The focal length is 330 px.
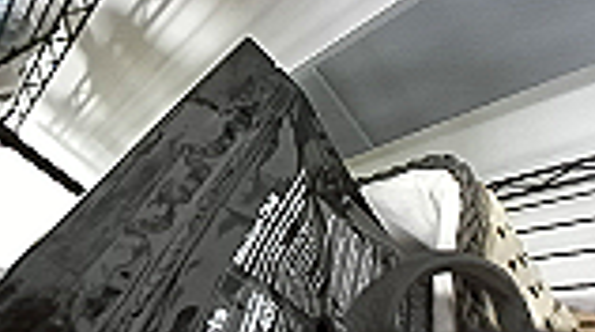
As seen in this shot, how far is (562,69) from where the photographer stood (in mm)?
279

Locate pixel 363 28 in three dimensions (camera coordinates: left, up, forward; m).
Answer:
(-0.067, 0.139, 0.338)

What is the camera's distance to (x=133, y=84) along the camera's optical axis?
0.491m

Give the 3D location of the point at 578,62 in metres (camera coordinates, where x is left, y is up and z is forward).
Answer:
(-0.226, 0.083, 0.273)

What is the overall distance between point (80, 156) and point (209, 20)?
0.473 meters

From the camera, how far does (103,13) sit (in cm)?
42.2

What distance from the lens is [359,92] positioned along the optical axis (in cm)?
34.1

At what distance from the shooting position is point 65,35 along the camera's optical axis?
423 mm

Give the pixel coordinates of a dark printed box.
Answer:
(193, 239)

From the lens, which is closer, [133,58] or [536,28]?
[536,28]

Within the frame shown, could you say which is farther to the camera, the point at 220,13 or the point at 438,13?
the point at 220,13

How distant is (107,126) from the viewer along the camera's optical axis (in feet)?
1.890

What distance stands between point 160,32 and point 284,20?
0.558 feet

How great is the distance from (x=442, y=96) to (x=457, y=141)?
4.15 inches

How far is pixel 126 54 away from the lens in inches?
17.95

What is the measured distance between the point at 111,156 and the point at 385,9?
57.3cm

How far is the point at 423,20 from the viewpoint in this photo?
0.280m
